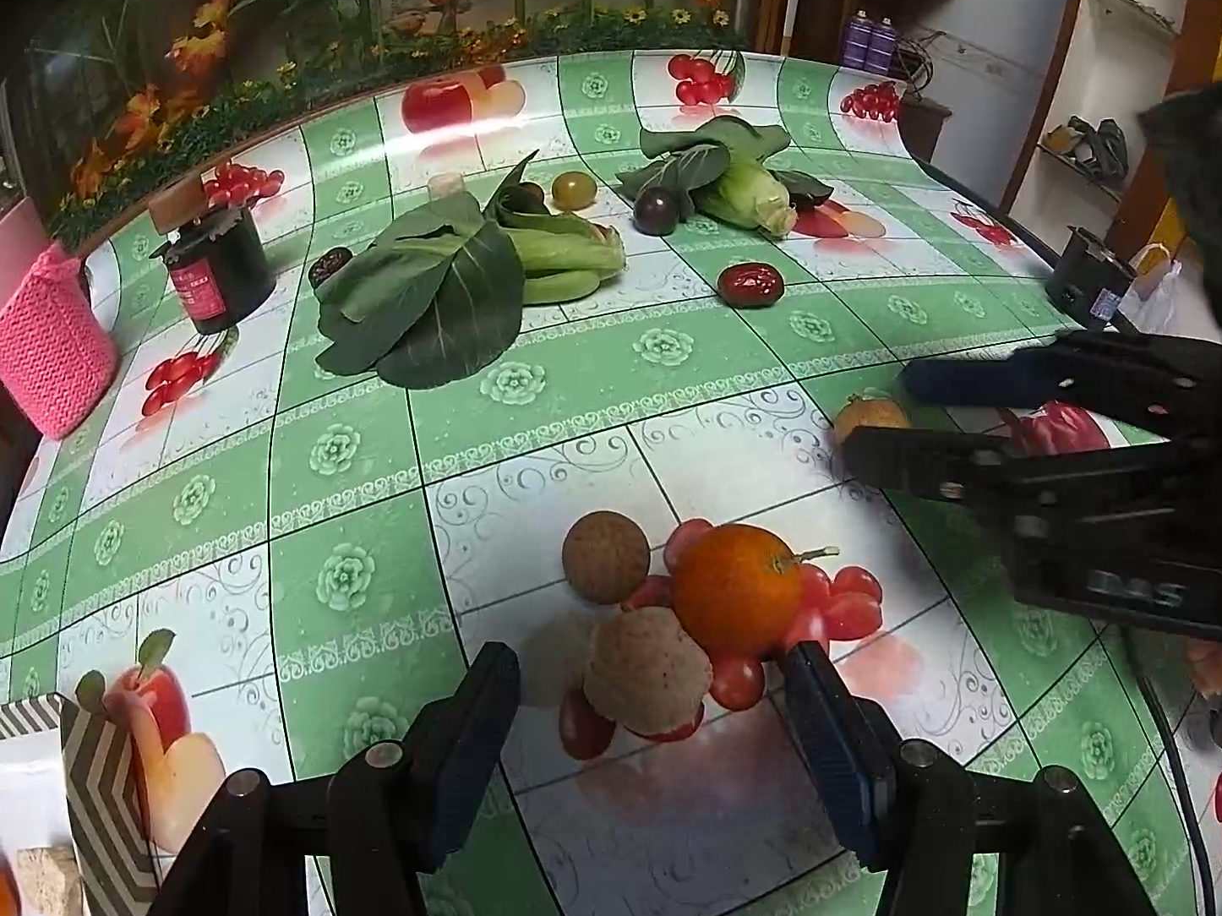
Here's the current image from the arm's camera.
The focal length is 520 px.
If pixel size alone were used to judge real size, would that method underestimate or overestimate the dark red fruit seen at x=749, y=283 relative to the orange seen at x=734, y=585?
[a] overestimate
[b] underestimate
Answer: b
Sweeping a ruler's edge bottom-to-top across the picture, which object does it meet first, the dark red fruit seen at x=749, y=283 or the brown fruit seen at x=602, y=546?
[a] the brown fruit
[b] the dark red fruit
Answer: a
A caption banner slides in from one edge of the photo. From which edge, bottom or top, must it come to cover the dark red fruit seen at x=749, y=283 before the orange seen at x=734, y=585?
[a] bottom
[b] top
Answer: b
